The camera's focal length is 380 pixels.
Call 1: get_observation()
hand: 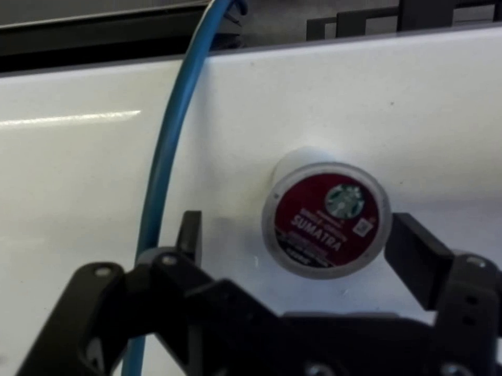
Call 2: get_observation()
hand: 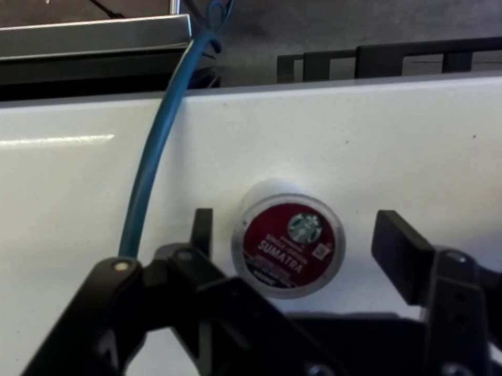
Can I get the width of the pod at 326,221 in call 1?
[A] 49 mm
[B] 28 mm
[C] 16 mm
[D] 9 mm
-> A
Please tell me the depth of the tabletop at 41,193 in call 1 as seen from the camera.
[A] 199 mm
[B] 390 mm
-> A
